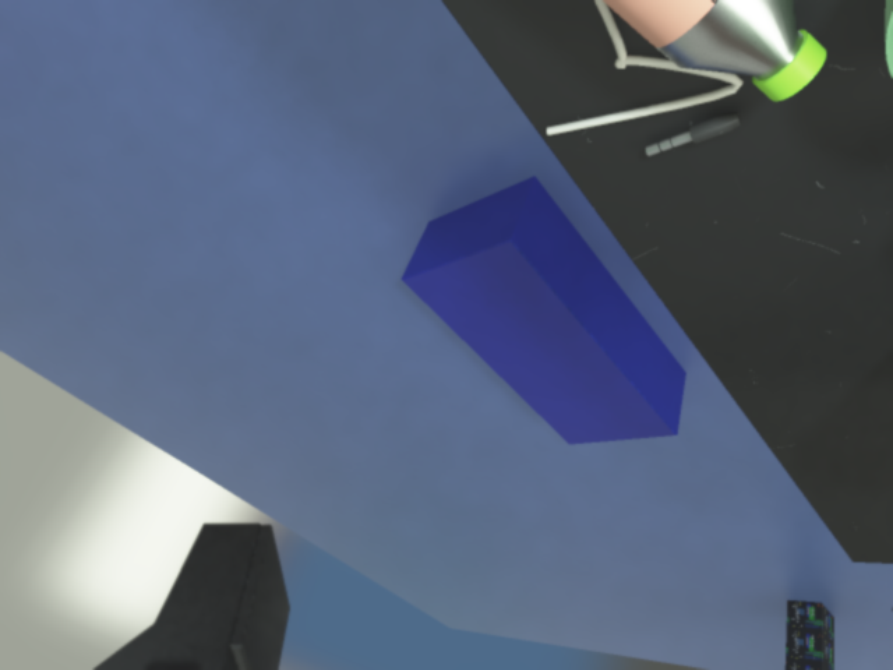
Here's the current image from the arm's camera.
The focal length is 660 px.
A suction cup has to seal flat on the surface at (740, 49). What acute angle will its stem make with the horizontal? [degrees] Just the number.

60

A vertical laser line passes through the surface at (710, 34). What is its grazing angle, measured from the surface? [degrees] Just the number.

90

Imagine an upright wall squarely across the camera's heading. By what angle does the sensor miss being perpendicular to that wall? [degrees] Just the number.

57

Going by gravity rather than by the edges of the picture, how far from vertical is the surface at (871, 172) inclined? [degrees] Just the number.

90

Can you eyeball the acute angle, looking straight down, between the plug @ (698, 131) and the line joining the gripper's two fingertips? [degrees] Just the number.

40

